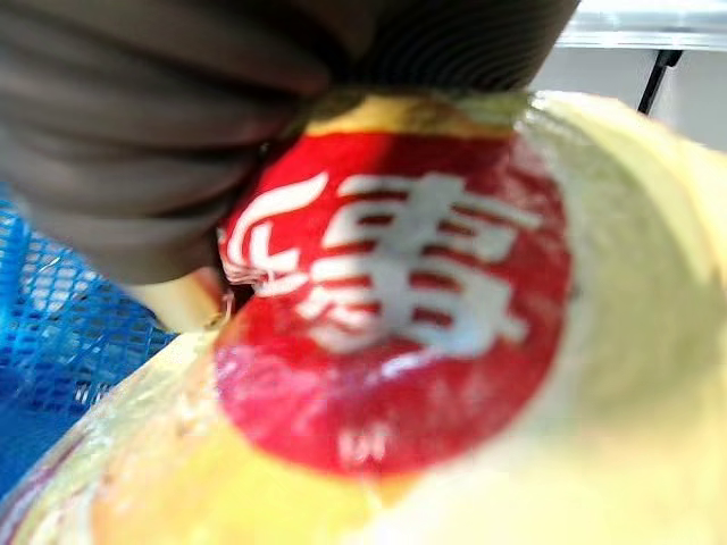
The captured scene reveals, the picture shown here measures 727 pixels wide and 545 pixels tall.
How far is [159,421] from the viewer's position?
6.9 centimetres

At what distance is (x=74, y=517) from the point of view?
62mm

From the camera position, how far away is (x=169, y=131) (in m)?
0.08

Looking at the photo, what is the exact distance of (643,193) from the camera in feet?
0.30

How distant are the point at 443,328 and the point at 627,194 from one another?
73 millimetres

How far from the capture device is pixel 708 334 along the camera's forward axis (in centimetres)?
6.4

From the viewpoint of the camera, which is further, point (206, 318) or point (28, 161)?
point (206, 318)

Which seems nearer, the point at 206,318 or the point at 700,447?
the point at 700,447

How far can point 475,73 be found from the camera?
0.334ft

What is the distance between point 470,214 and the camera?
0.08 meters

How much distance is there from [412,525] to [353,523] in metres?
0.01

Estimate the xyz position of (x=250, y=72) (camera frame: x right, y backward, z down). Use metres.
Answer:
(-0.018, -0.069, -0.041)

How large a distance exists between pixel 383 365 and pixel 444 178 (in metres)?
0.05

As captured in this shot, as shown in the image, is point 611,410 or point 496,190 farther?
point 496,190

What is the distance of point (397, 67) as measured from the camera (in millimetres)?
94

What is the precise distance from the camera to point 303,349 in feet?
0.22

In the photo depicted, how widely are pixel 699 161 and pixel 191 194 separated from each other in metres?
0.12

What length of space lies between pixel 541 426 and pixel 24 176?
0.10m

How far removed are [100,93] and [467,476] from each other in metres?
0.09

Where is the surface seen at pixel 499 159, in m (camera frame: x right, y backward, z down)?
(0.034, -0.081, -0.029)

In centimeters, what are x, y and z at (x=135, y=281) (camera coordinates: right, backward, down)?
(-4.8, -8.2, -0.2)
